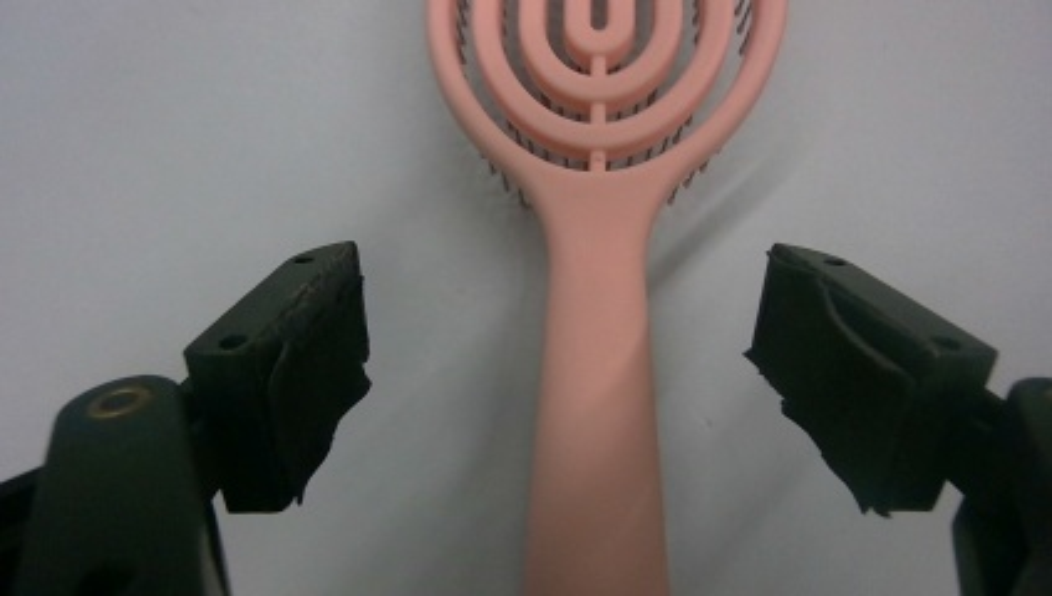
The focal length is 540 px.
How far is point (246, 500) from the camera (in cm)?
7.4
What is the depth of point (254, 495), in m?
0.07
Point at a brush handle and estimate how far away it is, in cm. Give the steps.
Position in the image: (596, 520)
Opposite edges: (542, 396), (653, 396)
Size in the image = 653 - 542 = 111 px
Actual size ~ 1.9 cm
Depth = focal length * actual size / size in the image = 540 * 1.9 / 111 = 9.2 cm
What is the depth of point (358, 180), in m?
0.14
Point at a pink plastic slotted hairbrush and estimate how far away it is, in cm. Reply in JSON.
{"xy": [586, 127], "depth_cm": 11.0}
